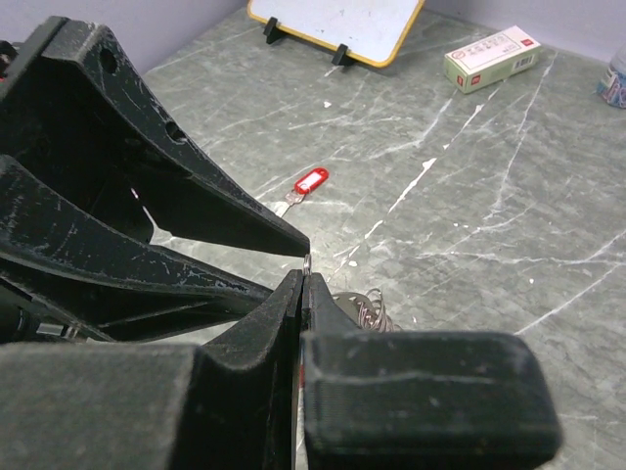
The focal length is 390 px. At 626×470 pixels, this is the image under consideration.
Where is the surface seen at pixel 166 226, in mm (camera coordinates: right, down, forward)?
(-77, -3, 192)

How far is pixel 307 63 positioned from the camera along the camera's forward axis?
0.61 metres

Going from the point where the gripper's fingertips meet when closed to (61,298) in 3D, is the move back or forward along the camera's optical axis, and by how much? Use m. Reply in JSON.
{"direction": "back", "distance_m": 0.023}

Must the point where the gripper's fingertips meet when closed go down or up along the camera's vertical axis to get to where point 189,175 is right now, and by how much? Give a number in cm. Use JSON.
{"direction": "up", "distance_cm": 3.9}

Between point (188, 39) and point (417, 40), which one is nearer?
point (417, 40)

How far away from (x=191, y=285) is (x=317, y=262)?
28.5cm

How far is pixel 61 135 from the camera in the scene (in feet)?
0.41

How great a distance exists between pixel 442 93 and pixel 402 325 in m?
0.34

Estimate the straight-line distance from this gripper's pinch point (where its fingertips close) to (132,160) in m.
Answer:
0.09

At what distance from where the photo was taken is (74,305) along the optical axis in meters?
0.13

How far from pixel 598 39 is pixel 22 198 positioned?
68.7 centimetres

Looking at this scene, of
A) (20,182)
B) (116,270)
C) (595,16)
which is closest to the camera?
(20,182)

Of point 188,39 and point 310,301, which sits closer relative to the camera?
point 310,301

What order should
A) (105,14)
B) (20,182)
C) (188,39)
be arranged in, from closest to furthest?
(20,182), (105,14), (188,39)

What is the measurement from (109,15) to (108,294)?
62.3 centimetres

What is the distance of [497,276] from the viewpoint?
1.261 ft

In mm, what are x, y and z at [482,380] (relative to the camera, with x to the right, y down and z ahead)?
(13, 12, 32)

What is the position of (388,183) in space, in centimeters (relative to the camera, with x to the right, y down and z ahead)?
(8.2, -5.9, 46.4)

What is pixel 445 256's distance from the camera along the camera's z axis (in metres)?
0.40

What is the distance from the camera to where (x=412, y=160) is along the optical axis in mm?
478

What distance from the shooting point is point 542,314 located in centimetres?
35.9

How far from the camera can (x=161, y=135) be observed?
14.3 cm

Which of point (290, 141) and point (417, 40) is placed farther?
point (417, 40)

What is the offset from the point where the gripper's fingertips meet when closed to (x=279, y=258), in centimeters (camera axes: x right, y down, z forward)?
(-4.2, 1.2, 27.8)

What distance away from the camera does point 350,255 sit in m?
0.42

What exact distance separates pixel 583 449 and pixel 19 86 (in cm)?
41.0

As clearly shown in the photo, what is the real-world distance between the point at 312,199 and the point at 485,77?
11.44 inches
